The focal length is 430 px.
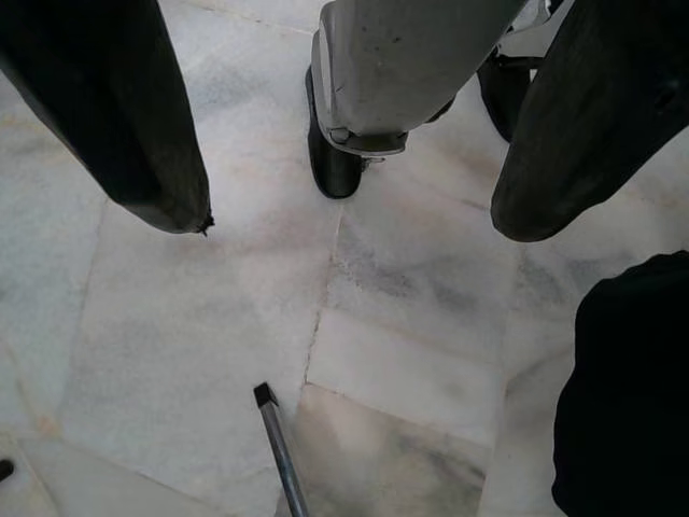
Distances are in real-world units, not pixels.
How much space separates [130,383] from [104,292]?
0.127 m

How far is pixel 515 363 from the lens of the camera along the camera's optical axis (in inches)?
24.28

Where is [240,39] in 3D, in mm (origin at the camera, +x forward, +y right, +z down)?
(573, -138, -303)

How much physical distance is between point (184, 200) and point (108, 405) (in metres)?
0.591

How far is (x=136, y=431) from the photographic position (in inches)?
22.44

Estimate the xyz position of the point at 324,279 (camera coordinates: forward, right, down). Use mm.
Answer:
(591, -26, 19)

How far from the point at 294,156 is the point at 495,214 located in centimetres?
50.8

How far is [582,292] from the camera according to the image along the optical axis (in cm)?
62.6

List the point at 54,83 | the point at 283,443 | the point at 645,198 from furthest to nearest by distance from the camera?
the point at 645,198, the point at 283,443, the point at 54,83

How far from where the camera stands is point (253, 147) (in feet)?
1.892

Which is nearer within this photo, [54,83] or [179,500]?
[54,83]

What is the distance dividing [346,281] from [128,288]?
29.1cm

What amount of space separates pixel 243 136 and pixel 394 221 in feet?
0.768

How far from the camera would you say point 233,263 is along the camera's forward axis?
579 millimetres

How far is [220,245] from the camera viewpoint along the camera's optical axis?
57.8 cm

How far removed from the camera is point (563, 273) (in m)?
0.624

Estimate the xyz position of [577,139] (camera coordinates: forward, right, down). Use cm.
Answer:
(6.9, 3.8, -2.0)

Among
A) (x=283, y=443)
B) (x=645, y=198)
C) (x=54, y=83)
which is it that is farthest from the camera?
(x=645, y=198)

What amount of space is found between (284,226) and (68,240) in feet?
0.935

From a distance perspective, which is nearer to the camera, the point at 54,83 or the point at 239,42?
the point at 54,83

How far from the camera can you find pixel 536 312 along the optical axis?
62.0cm

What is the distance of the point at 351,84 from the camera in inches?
9.06

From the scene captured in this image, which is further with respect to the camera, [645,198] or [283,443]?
[645,198]
